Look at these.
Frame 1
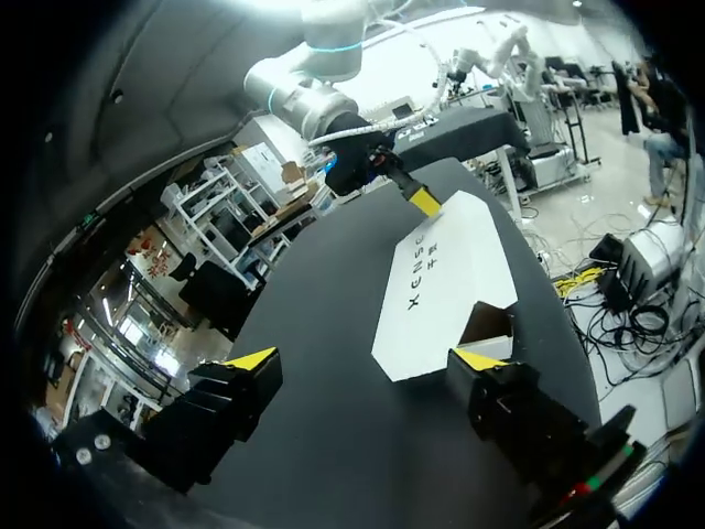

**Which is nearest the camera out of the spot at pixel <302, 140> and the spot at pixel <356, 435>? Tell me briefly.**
Looks like the spot at pixel <356, 435>.

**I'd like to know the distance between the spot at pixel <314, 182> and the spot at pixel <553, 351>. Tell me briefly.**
Looks like 5.9 feet.

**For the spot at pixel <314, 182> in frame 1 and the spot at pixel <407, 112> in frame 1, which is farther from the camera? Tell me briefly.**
The spot at pixel <407, 112> in frame 1 is deeper.

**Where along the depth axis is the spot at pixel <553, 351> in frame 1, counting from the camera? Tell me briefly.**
I'd say 0.5 feet.

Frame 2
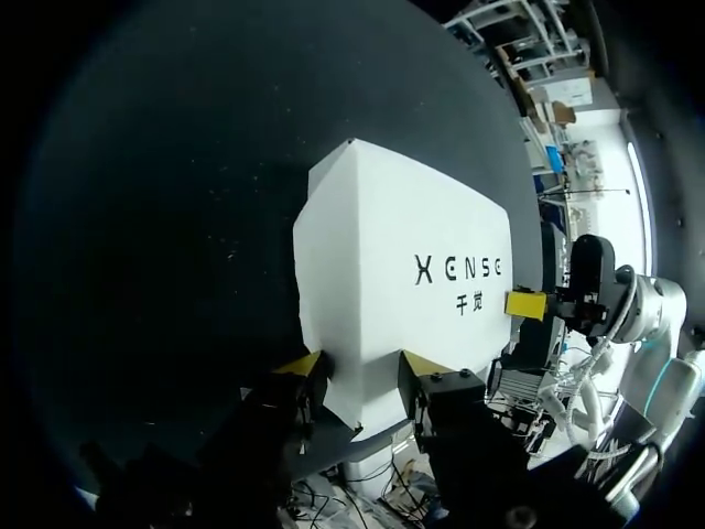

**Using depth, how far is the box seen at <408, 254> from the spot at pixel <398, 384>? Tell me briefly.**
roughly 0.2 feet

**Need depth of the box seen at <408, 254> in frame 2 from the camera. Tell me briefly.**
Depth: 0.4 feet.

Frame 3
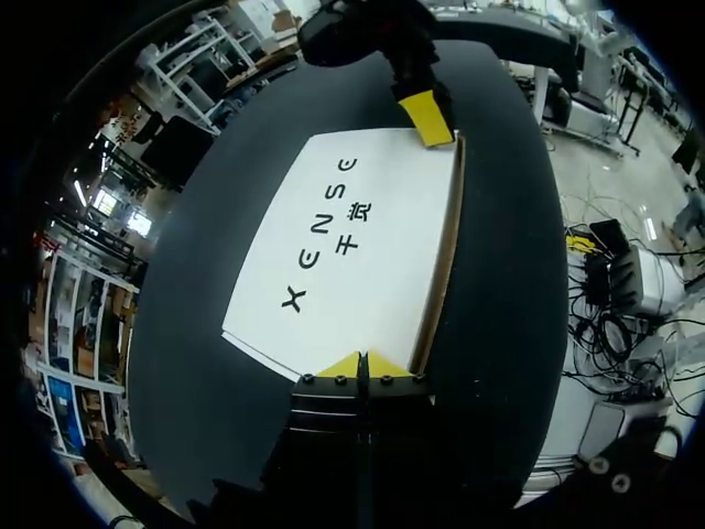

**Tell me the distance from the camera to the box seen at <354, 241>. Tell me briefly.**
I'd estimate 0.5 feet.

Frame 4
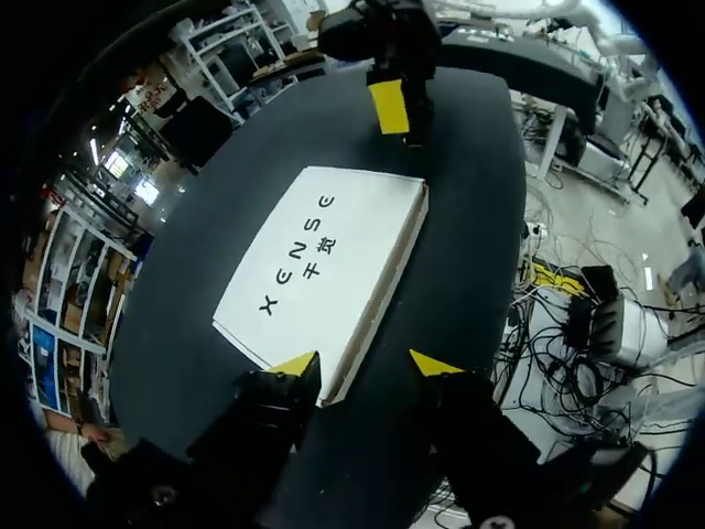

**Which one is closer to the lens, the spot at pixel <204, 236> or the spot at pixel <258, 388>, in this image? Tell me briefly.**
The spot at pixel <258, 388>.

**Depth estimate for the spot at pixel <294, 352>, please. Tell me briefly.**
The depth is 0.5 feet.

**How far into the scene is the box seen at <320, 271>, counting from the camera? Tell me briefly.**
It's about 0.6 feet away.

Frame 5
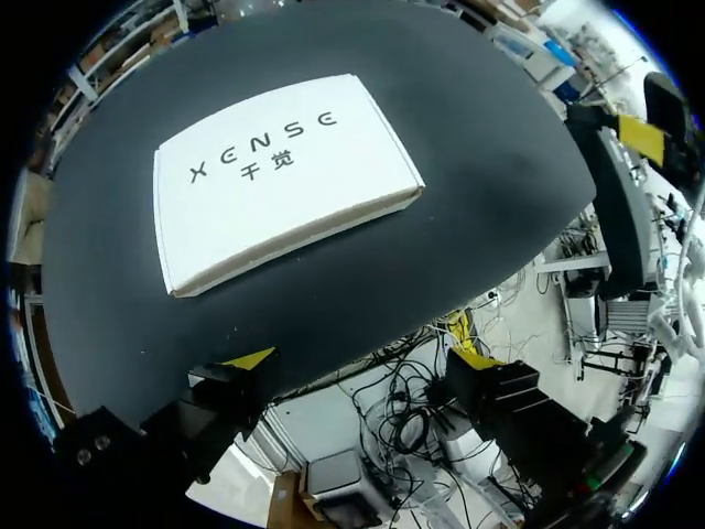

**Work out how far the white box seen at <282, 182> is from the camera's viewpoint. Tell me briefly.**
About 0.4 feet from the camera.

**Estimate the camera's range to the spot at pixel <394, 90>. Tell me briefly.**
That's 0.7 feet.

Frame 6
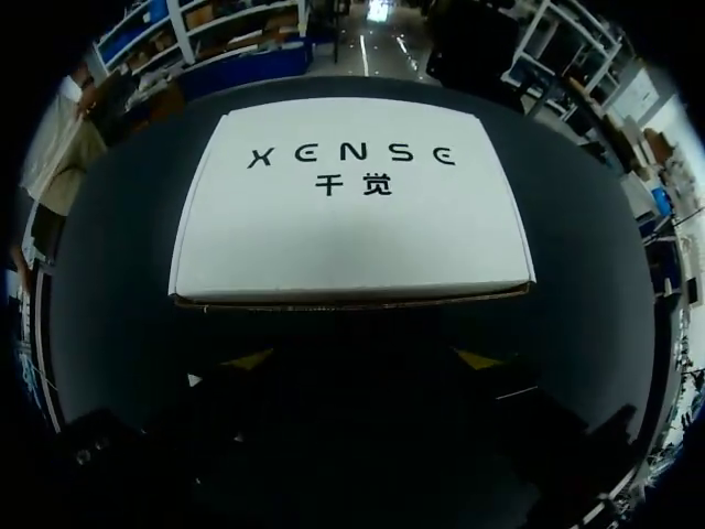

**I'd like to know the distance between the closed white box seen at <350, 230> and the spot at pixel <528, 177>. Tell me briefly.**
My estimate is 0.7 feet.

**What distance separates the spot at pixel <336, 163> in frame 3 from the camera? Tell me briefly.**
Close to 0.6 feet.

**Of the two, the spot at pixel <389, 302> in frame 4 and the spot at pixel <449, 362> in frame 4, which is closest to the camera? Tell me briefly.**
The spot at pixel <449, 362> in frame 4 is nearer.

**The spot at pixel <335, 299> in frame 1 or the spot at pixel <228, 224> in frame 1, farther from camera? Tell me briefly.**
the spot at pixel <228, 224> in frame 1

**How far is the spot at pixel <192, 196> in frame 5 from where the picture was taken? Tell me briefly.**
0.4 feet.

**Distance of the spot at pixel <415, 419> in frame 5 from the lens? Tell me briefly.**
I'd estimate 2.7 feet.

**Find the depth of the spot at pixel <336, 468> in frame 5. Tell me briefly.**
That's 2.2 feet.

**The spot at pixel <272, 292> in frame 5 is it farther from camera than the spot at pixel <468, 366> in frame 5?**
Yes

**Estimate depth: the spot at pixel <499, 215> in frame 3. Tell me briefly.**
0.5 feet, roughly.

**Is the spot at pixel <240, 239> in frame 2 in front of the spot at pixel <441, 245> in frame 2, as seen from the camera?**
Yes

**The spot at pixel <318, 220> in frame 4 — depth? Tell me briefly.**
0.7 feet, roughly.

